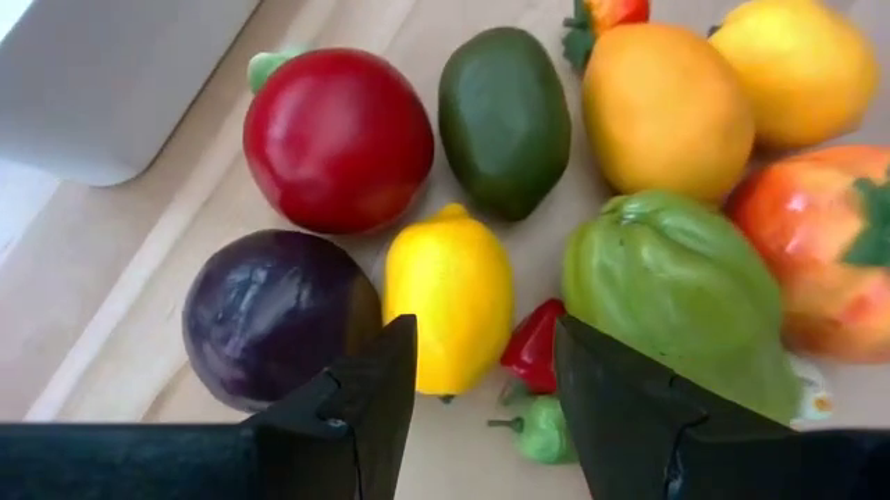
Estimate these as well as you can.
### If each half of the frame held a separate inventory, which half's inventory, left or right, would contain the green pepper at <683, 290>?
right

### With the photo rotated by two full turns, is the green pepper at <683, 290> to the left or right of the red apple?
right

